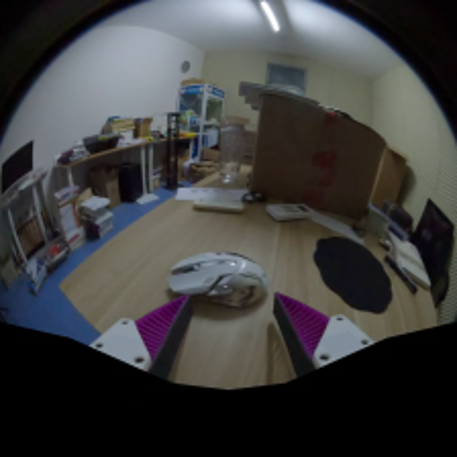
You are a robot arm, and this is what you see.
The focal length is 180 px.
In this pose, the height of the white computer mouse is 0.040 metres.
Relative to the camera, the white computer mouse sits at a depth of 0.194 metres.
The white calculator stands 0.019 metres high.
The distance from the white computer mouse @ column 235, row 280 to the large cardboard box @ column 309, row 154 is 0.417 metres.
